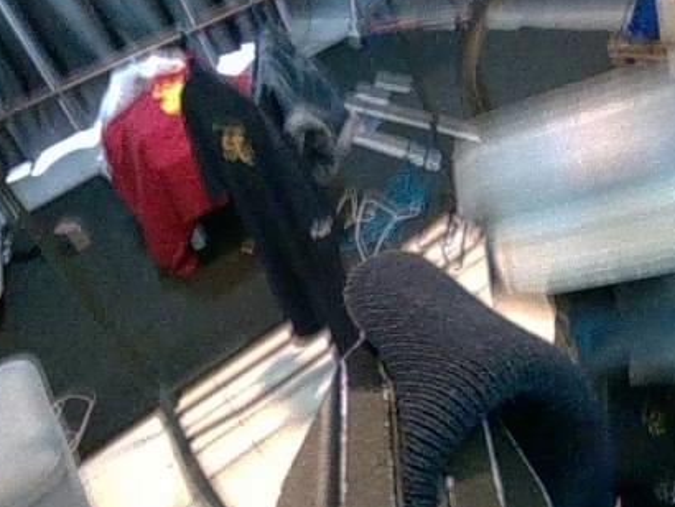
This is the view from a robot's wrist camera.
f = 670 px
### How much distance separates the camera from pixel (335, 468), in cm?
The distance between the lens and pixel (335, 468) is 7 centimeters.

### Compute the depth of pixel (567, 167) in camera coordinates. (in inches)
The range from the camera to pixel (567, 167) is 5 inches.

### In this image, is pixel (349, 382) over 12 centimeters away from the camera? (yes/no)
no

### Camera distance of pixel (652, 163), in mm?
Pixel (652, 163) appears at a camera distance of 112 millimeters.

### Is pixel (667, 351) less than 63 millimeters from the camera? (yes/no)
no

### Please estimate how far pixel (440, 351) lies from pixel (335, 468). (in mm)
The segment joining pixel (440, 351) and pixel (335, 468) has a length of 19 millimeters.

